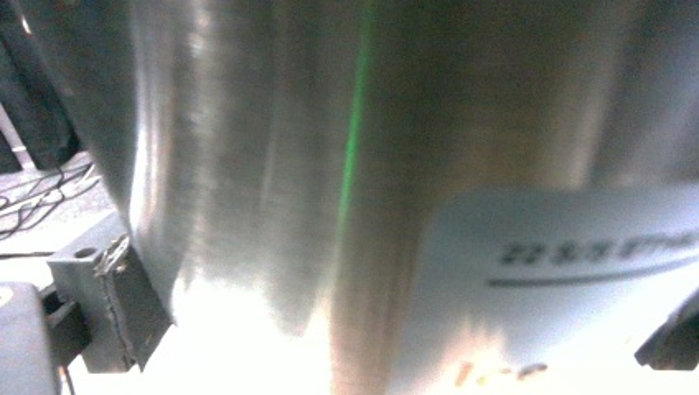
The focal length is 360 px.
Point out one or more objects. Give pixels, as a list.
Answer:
- white printed label (569,272)
- brushed metal wall (272,148)

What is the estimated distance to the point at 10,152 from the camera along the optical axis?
1628 millimetres

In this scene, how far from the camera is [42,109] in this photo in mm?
1577

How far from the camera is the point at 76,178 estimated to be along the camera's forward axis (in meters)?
1.636

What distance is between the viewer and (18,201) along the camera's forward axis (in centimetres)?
148.1

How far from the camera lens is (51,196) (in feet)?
4.975

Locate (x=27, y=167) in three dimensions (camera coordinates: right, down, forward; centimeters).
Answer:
(-152.9, -14.6, 168.2)

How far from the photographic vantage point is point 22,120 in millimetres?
1543

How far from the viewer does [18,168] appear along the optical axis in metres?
1.673

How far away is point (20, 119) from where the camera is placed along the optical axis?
1537 millimetres

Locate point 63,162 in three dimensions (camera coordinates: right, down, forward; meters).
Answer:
(-1.389, -0.174, 1.721)
